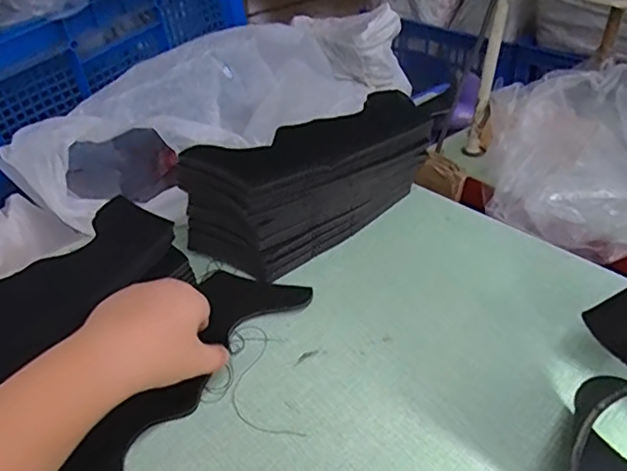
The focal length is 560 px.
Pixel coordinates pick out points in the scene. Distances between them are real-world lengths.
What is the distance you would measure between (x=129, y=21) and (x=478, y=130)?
53.3 cm

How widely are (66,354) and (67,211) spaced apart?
0.996 feet

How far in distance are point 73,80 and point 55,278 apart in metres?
0.419

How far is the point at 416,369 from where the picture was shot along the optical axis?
445mm

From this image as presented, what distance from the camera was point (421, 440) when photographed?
0.396 meters

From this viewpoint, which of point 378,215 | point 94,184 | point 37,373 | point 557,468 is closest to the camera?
point 37,373

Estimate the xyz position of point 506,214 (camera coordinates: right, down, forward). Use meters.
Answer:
(0.235, -0.026, 0.682)

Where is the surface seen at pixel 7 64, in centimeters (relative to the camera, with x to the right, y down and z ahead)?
(-37.9, -21.2, 69.2)

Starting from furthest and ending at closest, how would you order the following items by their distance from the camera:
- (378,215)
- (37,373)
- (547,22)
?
(547,22)
(378,215)
(37,373)

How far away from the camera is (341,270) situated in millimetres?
544

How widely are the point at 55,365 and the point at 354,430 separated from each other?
0.677 feet

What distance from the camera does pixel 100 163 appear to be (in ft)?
2.581

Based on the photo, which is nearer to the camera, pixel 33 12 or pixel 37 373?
pixel 37 373

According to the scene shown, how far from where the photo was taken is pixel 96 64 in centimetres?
80.5

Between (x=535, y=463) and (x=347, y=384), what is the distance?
142 mm

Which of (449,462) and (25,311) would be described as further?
(25,311)

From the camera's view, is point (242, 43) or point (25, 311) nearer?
point (25, 311)

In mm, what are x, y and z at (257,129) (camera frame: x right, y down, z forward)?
(-71, -136, 714)

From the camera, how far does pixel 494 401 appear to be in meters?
0.421

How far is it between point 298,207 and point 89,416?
0.864 feet

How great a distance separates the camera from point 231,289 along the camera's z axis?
1.718 feet

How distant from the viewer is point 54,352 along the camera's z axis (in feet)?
1.107

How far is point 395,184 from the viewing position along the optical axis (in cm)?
59.8
